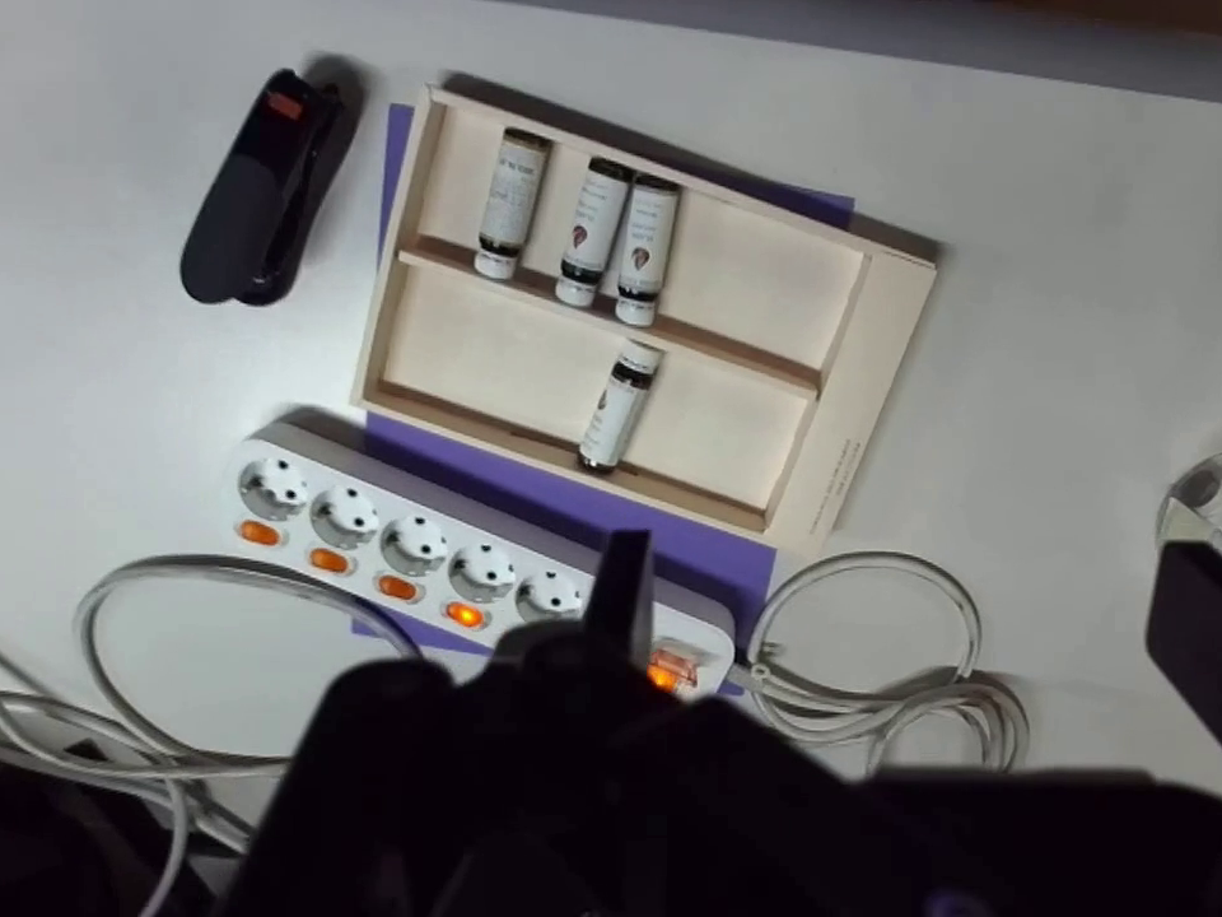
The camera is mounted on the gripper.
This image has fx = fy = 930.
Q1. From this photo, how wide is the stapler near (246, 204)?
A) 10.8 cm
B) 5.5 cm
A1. B

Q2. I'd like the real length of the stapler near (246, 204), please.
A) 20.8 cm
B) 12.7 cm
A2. B

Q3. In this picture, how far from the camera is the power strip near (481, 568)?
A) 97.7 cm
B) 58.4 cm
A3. B

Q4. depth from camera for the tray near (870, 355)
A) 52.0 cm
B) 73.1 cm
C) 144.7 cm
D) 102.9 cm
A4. A

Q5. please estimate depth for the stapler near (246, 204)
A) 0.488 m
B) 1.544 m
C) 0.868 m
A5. A

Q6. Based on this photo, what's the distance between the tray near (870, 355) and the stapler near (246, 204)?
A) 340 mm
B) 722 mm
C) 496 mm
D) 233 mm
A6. A

